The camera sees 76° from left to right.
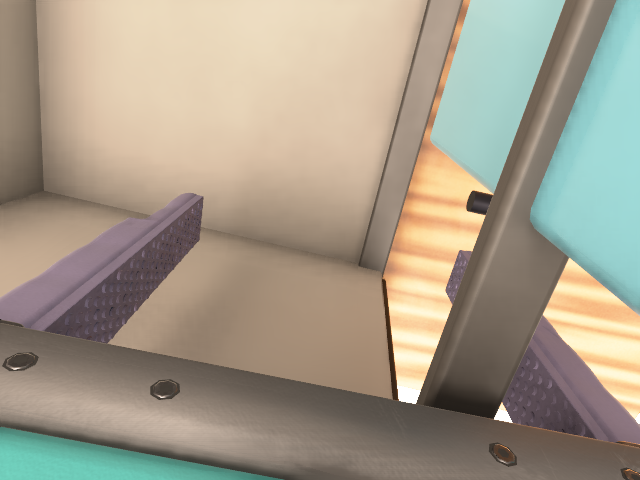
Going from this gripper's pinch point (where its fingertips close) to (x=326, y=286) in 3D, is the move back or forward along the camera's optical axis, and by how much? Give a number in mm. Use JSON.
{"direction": "forward", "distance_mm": 58}

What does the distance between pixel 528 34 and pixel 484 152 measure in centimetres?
2.8

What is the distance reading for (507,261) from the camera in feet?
0.257

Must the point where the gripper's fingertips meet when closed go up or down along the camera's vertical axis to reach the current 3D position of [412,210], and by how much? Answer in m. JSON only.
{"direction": "up", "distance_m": 0.024}

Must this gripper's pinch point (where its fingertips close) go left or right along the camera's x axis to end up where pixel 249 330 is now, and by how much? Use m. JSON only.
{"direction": "left", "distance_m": 0.039}

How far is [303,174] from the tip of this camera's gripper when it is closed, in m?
0.098

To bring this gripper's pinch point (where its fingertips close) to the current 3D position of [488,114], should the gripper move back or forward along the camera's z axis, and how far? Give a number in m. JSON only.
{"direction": "back", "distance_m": 0.097}

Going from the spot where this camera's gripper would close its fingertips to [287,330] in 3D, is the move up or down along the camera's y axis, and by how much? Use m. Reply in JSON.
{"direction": "down", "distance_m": 0.044}

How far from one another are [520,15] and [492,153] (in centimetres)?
3.6

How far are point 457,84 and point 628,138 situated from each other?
115 millimetres

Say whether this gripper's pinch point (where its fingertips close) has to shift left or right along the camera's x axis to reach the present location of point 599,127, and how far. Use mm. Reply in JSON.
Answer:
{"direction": "right", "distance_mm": 36}

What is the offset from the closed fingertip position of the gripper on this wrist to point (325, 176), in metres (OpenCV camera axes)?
(0.000, -0.047, 0.083)

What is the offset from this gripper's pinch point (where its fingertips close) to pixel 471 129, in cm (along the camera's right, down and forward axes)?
(4.2, -3.6, -8.4)

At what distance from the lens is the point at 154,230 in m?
0.153

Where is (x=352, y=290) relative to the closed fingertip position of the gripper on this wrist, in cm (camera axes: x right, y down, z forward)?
(1.7, 3.1, 6.0)

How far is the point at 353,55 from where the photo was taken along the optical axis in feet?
0.860

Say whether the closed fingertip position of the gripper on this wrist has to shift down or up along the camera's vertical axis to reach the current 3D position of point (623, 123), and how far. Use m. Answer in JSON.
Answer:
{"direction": "up", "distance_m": 0.018}

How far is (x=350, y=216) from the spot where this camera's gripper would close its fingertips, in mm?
95

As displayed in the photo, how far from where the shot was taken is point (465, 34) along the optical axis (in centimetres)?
16.3

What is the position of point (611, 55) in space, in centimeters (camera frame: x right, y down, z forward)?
(4.3, -2.7, 6.0)
